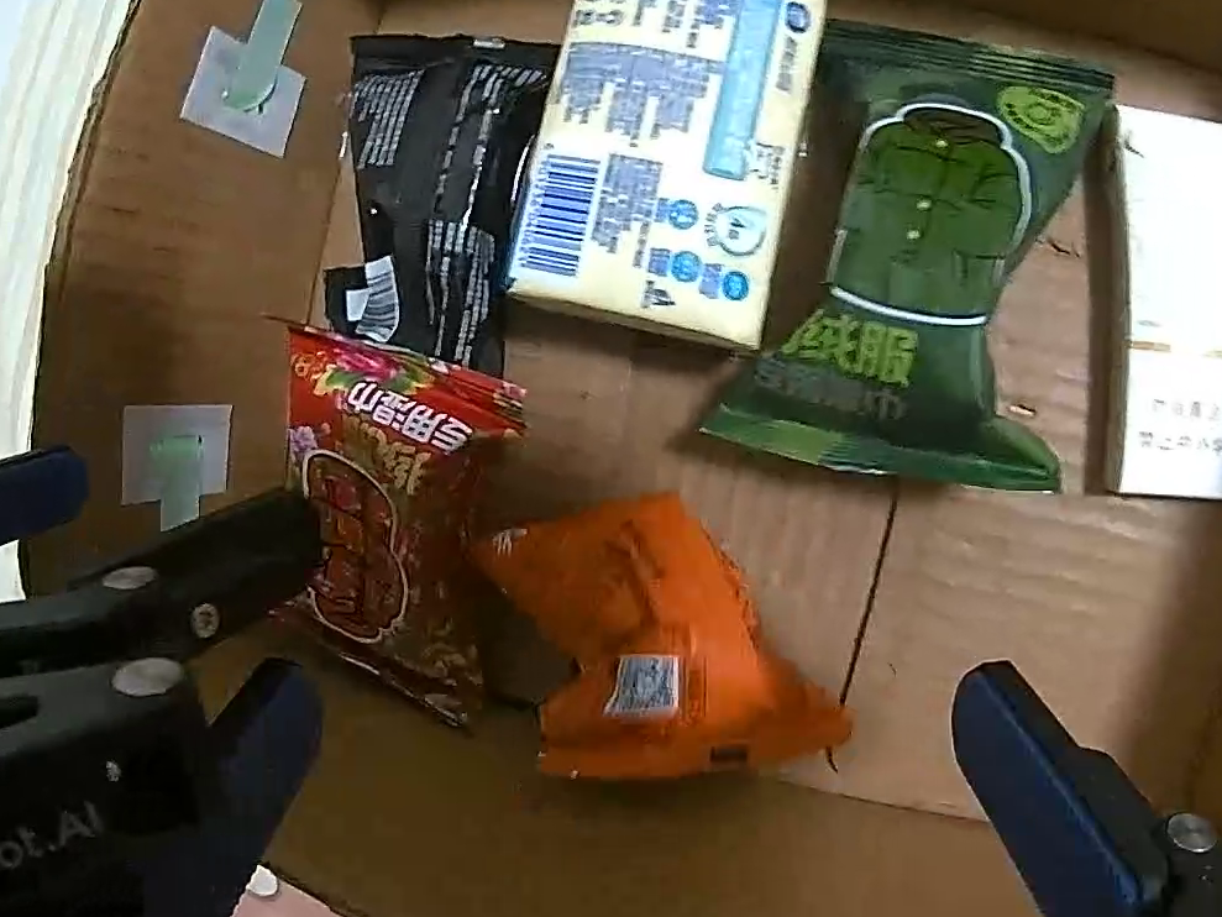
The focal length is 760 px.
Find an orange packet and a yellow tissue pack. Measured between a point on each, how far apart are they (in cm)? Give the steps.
Orange packet: at (666, 649), depth: about 15.7 cm
Yellow tissue pack: at (666, 155), depth: about 15.4 cm
Gap in the image plane: about 10.5 cm
Depth gap = 15.7 - 15.4 = 0.3 cm
Straight-line distance = sqrt(gap in the image plane^2 + depth gap^2) = sqrt(10.5^2 + 0.3^2) = 10.5 cm
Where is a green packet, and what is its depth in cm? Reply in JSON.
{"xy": [913, 266], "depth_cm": 13.8}
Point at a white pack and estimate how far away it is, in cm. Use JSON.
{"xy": [1204, 315], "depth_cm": 14.2}
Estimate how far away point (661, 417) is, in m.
0.20
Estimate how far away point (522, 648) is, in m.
0.21
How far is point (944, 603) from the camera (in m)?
0.18
